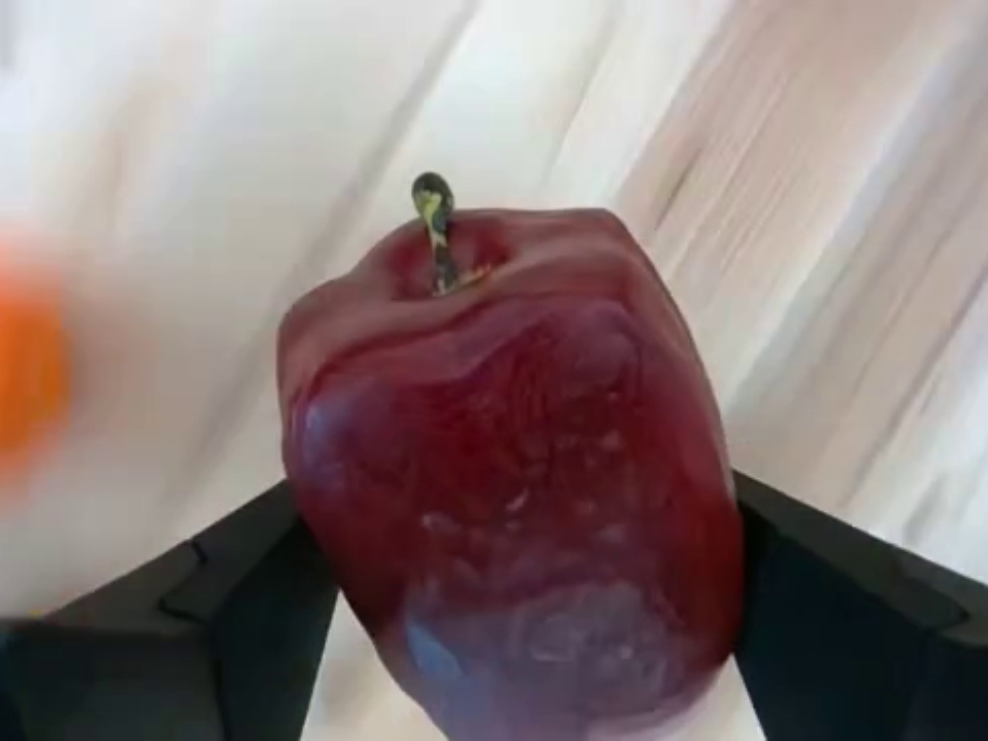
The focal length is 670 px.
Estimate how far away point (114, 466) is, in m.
0.136
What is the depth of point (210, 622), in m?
0.060
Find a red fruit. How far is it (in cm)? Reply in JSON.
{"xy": [505, 451], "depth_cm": 7.2}
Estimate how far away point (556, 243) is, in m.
0.083
